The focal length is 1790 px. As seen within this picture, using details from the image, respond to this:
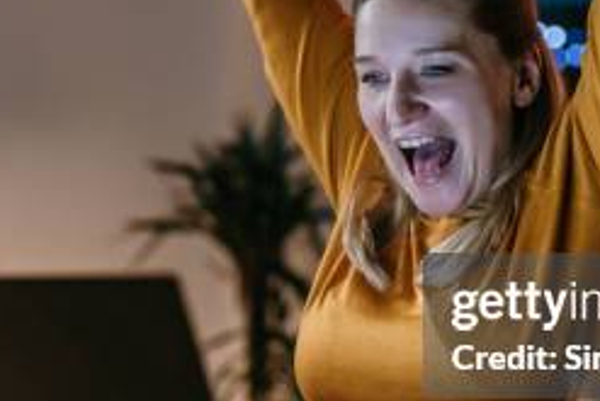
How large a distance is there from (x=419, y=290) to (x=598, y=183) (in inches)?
7.2

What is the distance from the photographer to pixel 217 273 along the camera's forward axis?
16.5 ft

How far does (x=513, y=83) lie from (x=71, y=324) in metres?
0.71

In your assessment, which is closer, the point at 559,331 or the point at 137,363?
the point at 137,363

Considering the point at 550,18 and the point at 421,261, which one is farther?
the point at 550,18

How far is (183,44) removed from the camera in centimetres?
534

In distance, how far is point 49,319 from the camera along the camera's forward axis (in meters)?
1.00

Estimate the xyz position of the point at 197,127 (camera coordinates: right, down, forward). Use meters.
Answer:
(-0.30, -0.22, 5.32)

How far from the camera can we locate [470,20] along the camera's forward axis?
5.16 ft

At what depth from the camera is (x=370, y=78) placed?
1.60 m

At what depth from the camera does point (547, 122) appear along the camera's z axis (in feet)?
5.30

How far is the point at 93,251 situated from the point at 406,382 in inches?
156

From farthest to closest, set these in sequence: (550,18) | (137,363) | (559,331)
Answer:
(550,18)
(559,331)
(137,363)

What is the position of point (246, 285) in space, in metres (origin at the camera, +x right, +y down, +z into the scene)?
(-0.14, 0.22, 4.70)

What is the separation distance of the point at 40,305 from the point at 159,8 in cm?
442

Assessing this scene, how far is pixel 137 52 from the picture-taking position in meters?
5.39

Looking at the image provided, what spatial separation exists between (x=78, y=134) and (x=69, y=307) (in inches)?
176

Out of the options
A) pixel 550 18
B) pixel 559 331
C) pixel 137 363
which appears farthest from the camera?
pixel 550 18

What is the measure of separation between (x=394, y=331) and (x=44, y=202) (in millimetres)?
4041

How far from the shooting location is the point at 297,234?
194 inches

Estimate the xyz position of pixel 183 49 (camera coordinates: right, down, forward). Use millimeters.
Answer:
(-348, -449, 5341)

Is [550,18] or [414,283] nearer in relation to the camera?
[414,283]

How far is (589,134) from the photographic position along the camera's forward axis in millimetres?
1492
